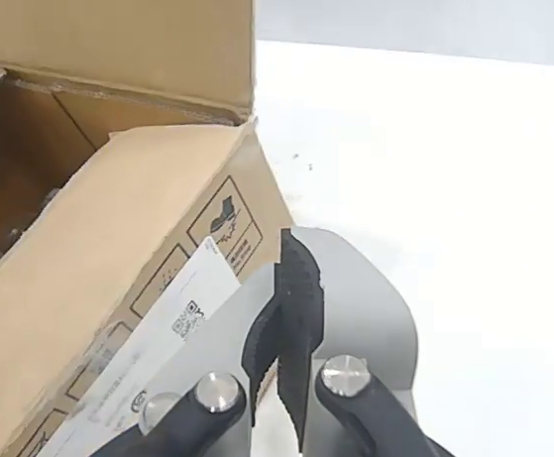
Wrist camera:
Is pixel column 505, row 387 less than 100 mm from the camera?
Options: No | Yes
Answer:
No
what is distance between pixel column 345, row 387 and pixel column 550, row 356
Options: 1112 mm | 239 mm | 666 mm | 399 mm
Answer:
239 mm
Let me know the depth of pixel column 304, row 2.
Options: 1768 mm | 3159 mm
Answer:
1768 mm
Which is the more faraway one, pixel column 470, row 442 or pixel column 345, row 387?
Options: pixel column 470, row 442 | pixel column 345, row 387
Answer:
pixel column 470, row 442
